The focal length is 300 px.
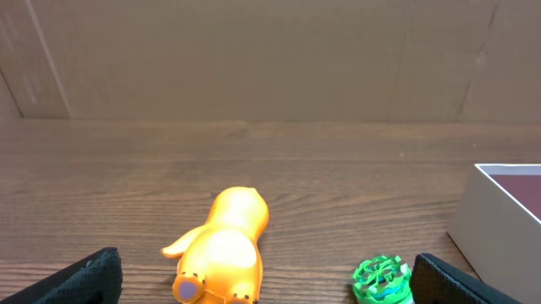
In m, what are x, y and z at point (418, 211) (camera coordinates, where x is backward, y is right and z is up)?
(-0.367, 0.183, -0.074)

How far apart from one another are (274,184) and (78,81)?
450 millimetres

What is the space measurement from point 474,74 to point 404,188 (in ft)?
1.05

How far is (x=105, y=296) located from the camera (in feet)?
0.28

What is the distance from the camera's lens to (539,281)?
217mm

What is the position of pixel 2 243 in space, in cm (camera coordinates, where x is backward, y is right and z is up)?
(-31.6, -29.0, -9.9)

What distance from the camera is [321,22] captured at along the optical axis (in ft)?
1.70

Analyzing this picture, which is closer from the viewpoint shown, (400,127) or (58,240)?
(58,240)

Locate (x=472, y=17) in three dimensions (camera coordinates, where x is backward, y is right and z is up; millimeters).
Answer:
(-514, 348, 231)

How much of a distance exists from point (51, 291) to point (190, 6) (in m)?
0.53

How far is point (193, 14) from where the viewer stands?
1.685 feet

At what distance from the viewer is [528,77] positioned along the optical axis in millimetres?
566

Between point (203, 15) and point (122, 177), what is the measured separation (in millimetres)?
302

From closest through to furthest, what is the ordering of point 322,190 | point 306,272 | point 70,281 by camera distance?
1. point 70,281
2. point 306,272
3. point 322,190

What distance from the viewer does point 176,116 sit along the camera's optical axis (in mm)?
611

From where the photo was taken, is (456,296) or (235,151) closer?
(456,296)

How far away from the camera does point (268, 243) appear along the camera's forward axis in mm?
319

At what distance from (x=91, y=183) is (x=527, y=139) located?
740 millimetres

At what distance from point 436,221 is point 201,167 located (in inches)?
12.82

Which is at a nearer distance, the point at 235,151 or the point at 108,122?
the point at 235,151

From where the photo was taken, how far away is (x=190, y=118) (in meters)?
0.61

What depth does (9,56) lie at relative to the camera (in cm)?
55.5

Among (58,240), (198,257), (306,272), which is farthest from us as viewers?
(58,240)
